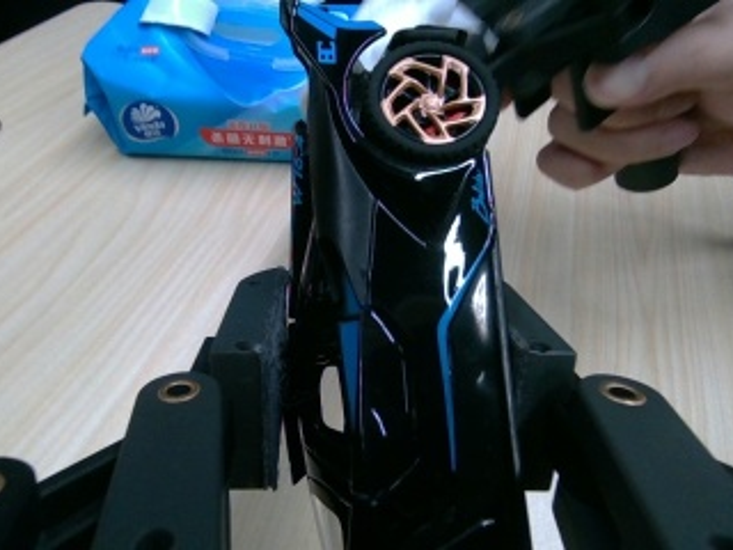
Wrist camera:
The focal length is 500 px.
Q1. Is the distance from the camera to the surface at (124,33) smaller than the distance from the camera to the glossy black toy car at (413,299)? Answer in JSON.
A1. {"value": false}

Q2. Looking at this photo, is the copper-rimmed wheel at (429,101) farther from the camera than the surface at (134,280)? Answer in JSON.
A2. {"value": false}

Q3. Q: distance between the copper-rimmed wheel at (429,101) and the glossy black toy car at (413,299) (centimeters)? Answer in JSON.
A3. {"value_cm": 3.0}

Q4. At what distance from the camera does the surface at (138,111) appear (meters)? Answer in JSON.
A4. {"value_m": 0.288}

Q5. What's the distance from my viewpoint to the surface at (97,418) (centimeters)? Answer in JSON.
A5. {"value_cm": 19.7}

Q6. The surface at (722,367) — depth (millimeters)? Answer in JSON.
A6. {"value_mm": 247}

